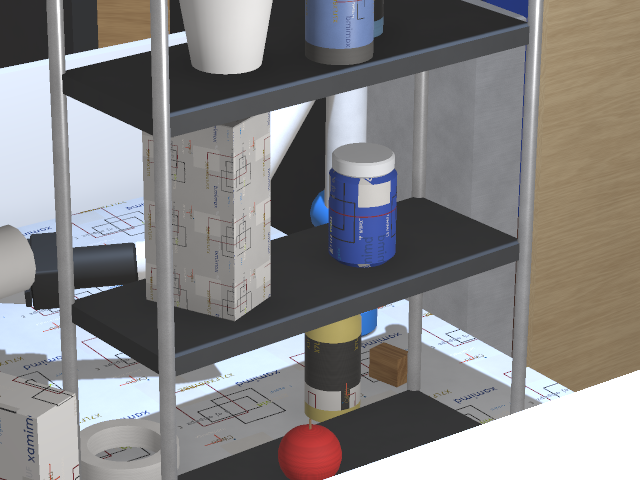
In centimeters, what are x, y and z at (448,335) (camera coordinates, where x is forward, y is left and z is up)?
(249.6, -14.6, -10.8)

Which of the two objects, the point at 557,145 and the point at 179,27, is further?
the point at 179,27

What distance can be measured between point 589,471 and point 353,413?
1.959 feet

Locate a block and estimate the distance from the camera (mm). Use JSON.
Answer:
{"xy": [388, 364], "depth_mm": 2372}

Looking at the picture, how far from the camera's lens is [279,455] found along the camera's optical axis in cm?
212.5

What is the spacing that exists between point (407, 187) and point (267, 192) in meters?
1.560

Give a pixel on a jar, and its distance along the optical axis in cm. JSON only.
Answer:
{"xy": [362, 205], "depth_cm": 204.6}

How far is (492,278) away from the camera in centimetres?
347.0

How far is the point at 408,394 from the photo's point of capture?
7.609 ft

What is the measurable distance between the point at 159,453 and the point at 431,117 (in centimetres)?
134.7

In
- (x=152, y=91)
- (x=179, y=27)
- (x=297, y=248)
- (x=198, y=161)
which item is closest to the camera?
(x=152, y=91)

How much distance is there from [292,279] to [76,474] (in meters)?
0.277

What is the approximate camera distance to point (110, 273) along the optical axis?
2.311 m

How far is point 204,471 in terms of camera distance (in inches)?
85.10

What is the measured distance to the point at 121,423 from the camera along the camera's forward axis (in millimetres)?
2240

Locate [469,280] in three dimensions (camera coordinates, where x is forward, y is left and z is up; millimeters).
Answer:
(3441, -233, -63)

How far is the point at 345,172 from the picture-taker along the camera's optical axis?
2.042 metres

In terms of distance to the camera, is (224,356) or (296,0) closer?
(224,356)

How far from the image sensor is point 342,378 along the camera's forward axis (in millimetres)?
2277
